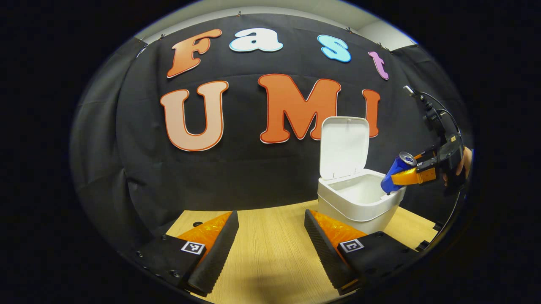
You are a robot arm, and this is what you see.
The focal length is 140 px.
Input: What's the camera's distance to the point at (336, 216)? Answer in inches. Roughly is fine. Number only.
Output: 11
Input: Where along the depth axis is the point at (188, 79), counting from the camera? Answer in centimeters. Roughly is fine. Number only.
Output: 39
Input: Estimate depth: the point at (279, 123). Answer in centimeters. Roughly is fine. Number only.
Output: 51
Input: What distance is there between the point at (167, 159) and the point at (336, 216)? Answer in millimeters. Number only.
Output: 653
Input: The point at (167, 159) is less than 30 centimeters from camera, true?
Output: no
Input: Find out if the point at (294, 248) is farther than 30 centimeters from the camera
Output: yes
